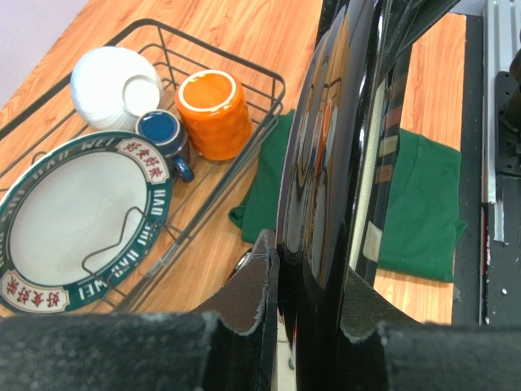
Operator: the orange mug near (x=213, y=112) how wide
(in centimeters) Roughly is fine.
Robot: Looks like 8 centimeters.
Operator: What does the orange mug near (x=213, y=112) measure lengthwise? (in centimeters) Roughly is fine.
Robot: I'd put the orange mug near (x=213, y=112) at 12 centimeters.
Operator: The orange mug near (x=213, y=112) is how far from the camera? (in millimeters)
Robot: 455 millimeters from the camera.
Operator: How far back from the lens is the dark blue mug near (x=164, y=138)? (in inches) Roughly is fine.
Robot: Estimated at 18 inches.
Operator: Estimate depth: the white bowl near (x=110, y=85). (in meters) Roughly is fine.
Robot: Approximately 0.48 meters.
